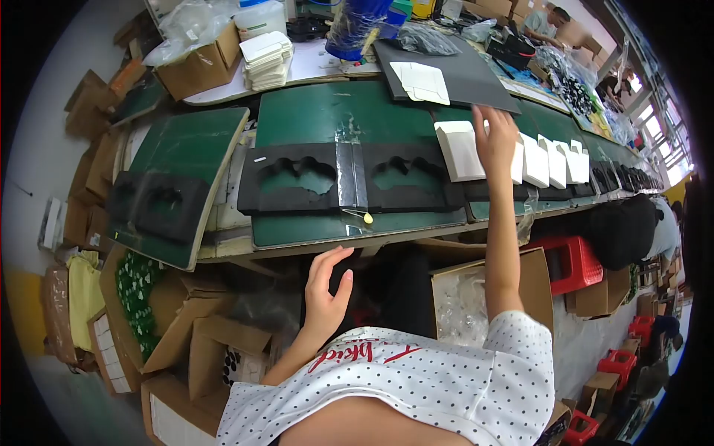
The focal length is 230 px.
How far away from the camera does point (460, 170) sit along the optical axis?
35.1 centimetres

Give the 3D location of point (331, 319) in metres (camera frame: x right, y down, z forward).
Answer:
(-0.026, 0.110, 0.274)

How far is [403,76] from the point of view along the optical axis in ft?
1.478

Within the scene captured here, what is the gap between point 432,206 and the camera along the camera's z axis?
1.192ft

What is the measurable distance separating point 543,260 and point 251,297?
4.429ft

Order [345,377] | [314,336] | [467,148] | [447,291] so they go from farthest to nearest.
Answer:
[447,291], [467,148], [314,336], [345,377]

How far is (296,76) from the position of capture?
1.573 ft

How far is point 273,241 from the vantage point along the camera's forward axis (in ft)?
1.211

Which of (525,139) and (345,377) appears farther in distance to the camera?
(525,139)

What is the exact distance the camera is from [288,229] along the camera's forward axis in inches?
14.61

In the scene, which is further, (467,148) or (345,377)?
(467,148)

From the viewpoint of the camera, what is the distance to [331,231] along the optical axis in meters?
0.371

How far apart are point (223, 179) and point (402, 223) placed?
44.6 cm

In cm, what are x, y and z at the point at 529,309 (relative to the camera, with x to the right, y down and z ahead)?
(73.4, 31.7, 68.9)

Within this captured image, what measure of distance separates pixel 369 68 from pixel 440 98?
0.212 metres

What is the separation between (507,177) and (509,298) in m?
0.190

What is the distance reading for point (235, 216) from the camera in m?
0.481

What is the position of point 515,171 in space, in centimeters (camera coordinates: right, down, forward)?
(33.9, -12.5, 36.8)

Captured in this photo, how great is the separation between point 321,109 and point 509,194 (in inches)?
15.73

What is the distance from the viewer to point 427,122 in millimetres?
450

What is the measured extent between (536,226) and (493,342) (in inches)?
29.41

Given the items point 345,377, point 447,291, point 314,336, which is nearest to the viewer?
point 345,377
